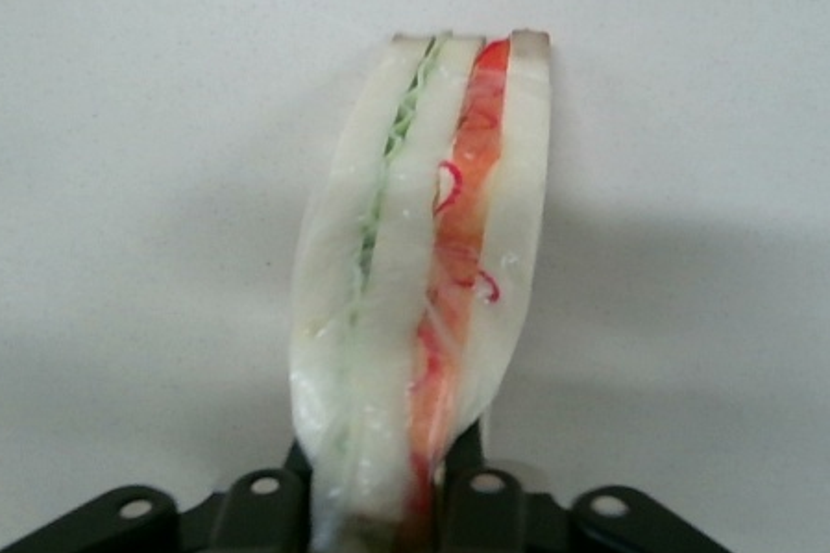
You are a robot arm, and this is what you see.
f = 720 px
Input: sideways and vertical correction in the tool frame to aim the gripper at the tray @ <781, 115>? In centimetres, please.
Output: 11.1 to the right, 6.8 up
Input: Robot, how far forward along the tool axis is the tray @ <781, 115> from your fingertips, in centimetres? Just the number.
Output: 6.2
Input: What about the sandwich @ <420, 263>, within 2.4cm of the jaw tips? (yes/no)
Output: No
